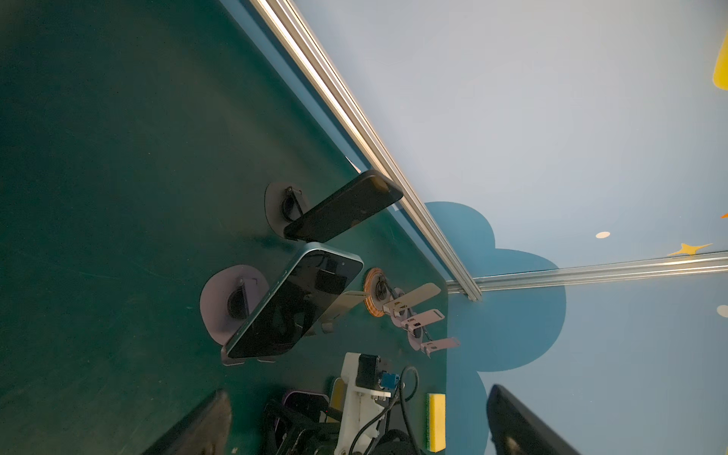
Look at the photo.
- In this picture, how far from the camera is the spot at (x=547, y=16)? In m, please. Roughly is fine. Just the number.
= 0.29
- From this vantage point, how far off is the spot at (x=198, y=62)? In m, please. Roughly is fine. Just the number.
= 0.29
- The spot at (x=547, y=16) is how far from the spot at (x=240, y=416)? In m, please. Roughly is fine. Just the number.
= 0.54
- Estimate depth: the spot at (x=422, y=320). In m, please. Roughly is fine. Just the number.
= 0.54
- How far away from the viewer does the spot at (x=230, y=344) sit? In m, please. Roughly is fine. Just the number.
= 0.23
- What's the z-distance of the spot at (x=240, y=416) from the camera? In m, please. Roughly is fine. Just the number.
= 0.27
